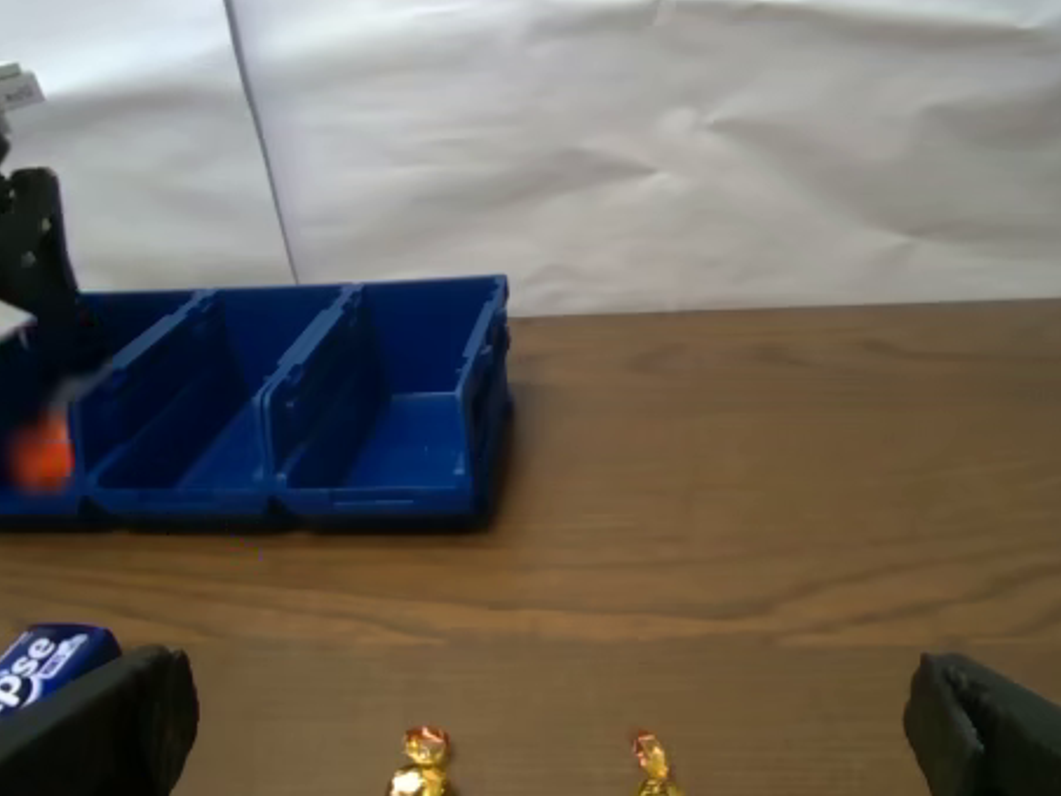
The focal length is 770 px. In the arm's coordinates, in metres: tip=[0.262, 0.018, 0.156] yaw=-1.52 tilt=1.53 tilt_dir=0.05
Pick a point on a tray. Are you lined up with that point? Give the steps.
Tray: at (400, 412)
Spot straight below the gripper: below the picture
Error right in the picture ~ -0.120 m
Error up in the picture ~ 0.344 m
Picture right, in the arm's axes = (cos(yaw), sin(yaw)) = (cos(-1.52), sin(-1.52)) = (0.051, -0.999)
Picture up, in the arm's axes = (-sin(yaw), cos(yaw)) = (0.999, 0.051)
Move = error right * picture right + error up * picture up = -0.120 * (0.051, -0.999) + 0.344 * (0.999, 0.051) = (0.338, 0.137) m
Target = tip + move = (0.262, 0.018) + (0.338, 0.137) = (0.600, 0.155) m
Distance to move = sqrt(0.338**2 + 0.137**2) = 0.365 m
Lined up (within 0.02 m)? 0.365 >= 0.02, so no
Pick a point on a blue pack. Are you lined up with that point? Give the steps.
Blue pack: at (15, 689)
Spot straight below the gripper: below the picture
Error right in the picture ~ -0.217 m
Error up in the picture ~ 0.118 m
Picture right, in the arm's axes = (cos(yaw), sin(yaw)) = (cos(-1.52), sin(-1.52)) = (0.051, -0.999)
Picture up, in the arm's axes = (-sin(yaw), cos(yaw)) = (0.999, 0.051)
Move = error right * picture right + error up * picture up = -0.217 * (0.051, -0.999) + 0.118 * (0.999, 0.051) = (0.107, 0.223) m
Target = tip + move = (0.262, 0.018) + (0.107, 0.223) = (0.369, 0.241) m
Distance to move = sqrt(0.107**2 + 0.223**2) = 0.247 m
Lined up (within 0.02 m)? 0.247 >= 0.02, so no
